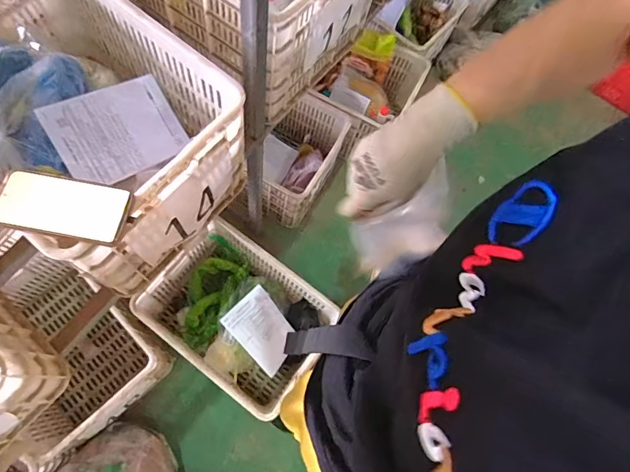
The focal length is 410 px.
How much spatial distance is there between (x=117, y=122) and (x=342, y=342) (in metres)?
0.53

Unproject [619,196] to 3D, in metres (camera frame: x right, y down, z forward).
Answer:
(0.155, -0.020, 0.220)

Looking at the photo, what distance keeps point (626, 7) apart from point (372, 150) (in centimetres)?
21.5

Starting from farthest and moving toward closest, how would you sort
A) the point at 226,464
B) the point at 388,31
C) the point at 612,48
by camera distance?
the point at 388,31 > the point at 226,464 > the point at 612,48

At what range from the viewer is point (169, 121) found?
717mm

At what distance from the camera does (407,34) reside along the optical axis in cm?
159.3

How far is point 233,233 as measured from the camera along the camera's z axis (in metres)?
1.14

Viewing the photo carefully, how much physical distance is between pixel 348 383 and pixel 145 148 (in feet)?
1.74

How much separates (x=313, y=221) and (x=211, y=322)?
518mm

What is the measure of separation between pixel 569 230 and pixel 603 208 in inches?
0.72

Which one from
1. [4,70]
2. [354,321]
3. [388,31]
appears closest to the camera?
[354,321]

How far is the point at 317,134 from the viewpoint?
1.44m

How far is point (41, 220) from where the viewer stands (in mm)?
459

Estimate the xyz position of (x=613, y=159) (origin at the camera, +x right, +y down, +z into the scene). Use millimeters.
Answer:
(160, -41, 232)

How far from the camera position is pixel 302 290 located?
3.681ft

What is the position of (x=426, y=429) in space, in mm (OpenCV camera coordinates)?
(50, 88, 188)

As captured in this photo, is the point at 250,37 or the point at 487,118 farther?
the point at 250,37

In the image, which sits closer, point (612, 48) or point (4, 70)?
point (612, 48)

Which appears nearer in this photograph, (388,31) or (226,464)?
(226,464)

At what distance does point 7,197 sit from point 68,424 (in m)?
0.93

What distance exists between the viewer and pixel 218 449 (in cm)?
120.0

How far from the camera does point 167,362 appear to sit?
3.924ft

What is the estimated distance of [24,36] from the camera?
629 millimetres
